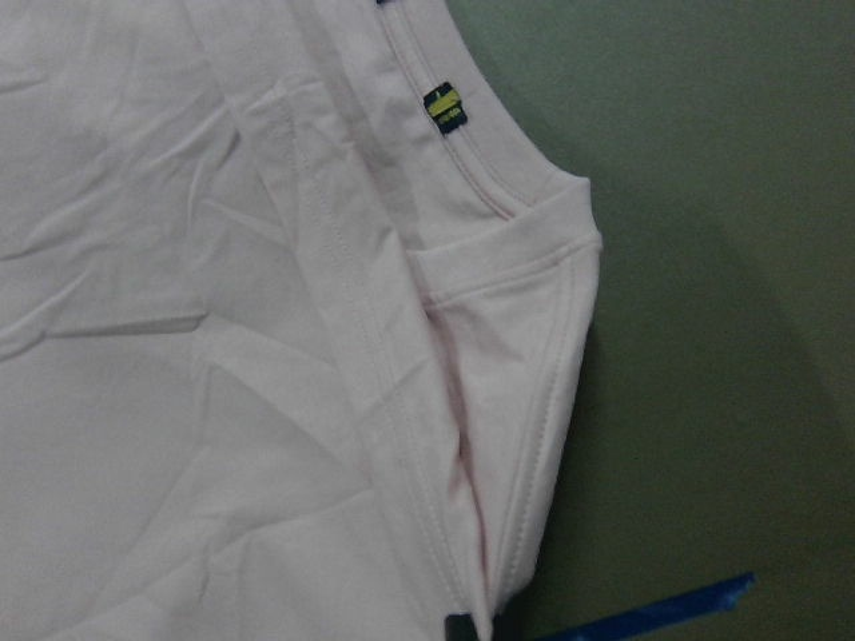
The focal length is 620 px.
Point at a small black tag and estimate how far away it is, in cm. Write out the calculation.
Position in the image: (444, 103)
Opposite edges: (434, 89), (457, 126)
Size in the image = √((457 - 434)² + (126 - 89)²) = 44 px
Real size ≈ 1.6 cm
Depth = focal length · real size / size in the image = 620 · 1.6 / 44 = 22.5 cm
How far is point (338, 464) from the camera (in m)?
0.22
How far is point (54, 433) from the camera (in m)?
0.26
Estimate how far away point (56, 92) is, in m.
0.25
